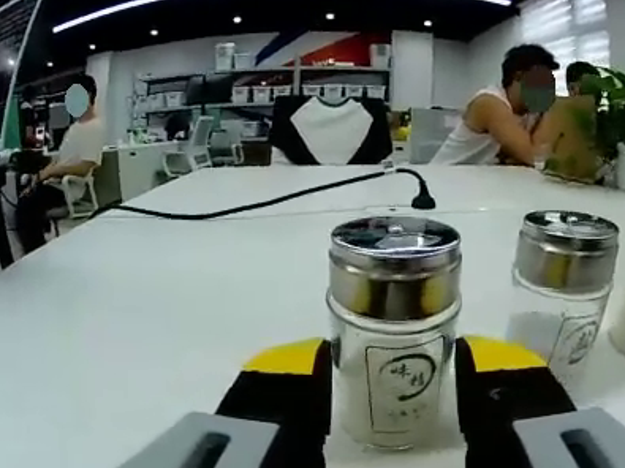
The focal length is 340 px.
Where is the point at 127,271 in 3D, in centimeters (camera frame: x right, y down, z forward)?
(-18.8, 4.1, 29.7)

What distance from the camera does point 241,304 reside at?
0.242m

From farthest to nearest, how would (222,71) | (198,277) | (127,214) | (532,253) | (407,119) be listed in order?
(222,71)
(407,119)
(127,214)
(198,277)
(532,253)

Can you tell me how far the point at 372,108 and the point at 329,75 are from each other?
12.482ft

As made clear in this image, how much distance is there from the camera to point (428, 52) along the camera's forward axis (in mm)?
4360

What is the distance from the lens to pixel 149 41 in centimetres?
455.1

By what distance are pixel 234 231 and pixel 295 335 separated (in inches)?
9.29

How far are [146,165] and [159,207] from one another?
2.899 meters

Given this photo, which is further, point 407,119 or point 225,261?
point 407,119

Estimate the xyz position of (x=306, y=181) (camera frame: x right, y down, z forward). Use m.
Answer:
(-0.016, -0.123, 0.776)

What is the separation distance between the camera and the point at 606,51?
5.479 feet

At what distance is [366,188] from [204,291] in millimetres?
473

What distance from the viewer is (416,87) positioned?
14.710 ft

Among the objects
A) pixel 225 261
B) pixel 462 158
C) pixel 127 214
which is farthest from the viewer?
pixel 462 158

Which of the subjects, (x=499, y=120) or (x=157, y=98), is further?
(x=157, y=98)

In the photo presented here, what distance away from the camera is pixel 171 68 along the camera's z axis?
4.805 m

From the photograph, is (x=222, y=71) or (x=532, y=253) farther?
(x=222, y=71)

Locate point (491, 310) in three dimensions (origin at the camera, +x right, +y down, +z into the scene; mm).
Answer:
(122, 57, 205)

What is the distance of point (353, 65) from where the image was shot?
4457 mm

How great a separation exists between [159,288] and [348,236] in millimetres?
223

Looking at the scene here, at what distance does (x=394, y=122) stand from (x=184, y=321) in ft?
9.151

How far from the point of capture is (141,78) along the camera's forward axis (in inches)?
188.64

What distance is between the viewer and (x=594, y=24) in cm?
172.8
